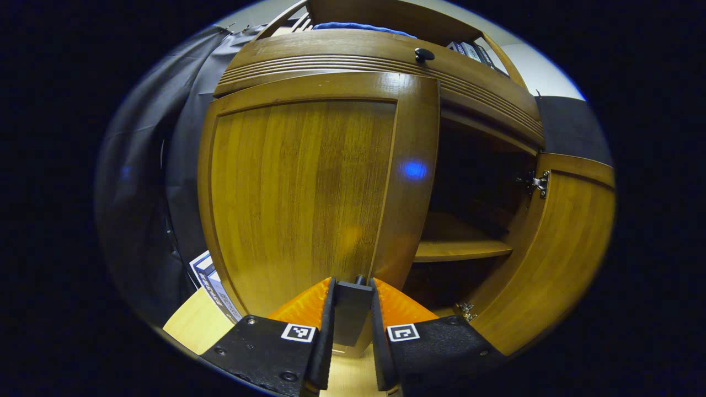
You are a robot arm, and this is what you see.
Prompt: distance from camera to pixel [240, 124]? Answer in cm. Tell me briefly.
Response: Close to 13.4 cm.

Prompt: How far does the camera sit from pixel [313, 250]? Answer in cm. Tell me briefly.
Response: Depth: 15.2 cm.

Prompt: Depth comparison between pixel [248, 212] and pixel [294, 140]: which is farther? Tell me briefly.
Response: My answer is pixel [248, 212].

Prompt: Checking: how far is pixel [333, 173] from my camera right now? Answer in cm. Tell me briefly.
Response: Estimated at 13.3 cm.

